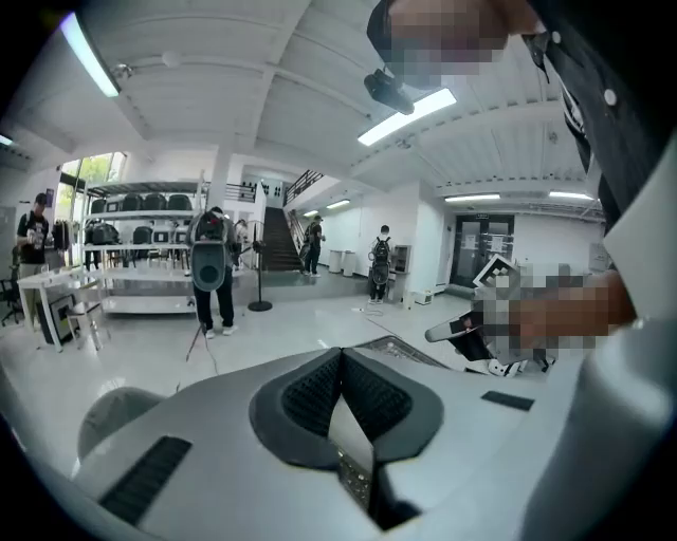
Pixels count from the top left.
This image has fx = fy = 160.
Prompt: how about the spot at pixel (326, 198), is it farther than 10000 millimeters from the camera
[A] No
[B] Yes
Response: A

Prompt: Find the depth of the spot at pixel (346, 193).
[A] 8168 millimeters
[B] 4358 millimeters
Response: B

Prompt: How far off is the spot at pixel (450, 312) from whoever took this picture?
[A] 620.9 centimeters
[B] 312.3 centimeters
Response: B

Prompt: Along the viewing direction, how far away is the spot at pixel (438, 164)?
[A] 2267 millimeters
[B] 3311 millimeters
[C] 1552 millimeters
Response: A

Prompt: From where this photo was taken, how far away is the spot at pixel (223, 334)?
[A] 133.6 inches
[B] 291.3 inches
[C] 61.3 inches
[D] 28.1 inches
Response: C

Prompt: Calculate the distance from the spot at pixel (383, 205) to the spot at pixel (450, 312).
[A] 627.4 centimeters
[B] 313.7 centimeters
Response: B

